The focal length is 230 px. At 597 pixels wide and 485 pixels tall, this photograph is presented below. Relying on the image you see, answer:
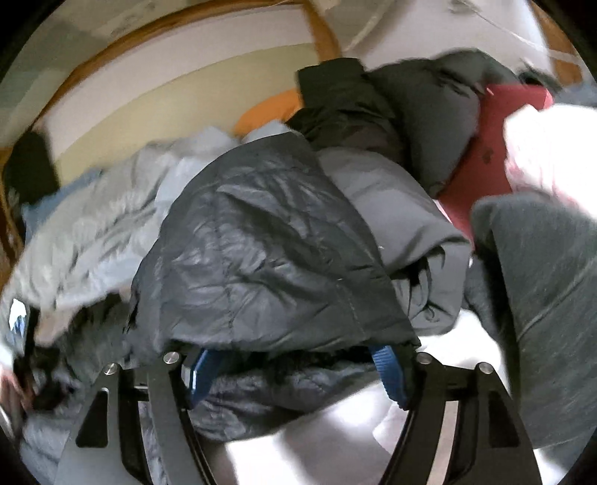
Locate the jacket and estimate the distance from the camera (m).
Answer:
(261, 261), 0.086 m

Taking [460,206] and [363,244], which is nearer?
[363,244]

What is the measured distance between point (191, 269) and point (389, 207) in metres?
0.12

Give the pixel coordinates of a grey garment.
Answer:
(541, 284)

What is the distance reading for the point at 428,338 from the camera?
5.65 inches

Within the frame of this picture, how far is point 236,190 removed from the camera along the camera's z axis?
0.341 feet

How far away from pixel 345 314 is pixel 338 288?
1.0cm

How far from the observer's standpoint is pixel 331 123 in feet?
1.17

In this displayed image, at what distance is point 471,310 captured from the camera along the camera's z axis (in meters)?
0.15

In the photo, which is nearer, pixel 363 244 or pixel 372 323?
pixel 372 323

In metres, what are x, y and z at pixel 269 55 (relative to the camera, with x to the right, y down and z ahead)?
(-0.128, -0.895, 0.751)

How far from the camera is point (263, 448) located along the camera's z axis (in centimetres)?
11.2

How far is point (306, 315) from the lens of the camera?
7.9 cm

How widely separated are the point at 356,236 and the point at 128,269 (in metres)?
0.51

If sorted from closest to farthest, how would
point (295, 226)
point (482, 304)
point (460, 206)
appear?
point (295, 226) < point (482, 304) < point (460, 206)

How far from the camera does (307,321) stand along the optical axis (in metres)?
0.08

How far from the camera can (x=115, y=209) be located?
20.70 inches

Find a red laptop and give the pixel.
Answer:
(485, 149)

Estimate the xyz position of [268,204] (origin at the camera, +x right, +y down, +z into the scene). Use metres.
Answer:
(-0.013, -0.022, 0.103)

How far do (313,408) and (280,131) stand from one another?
2.291ft
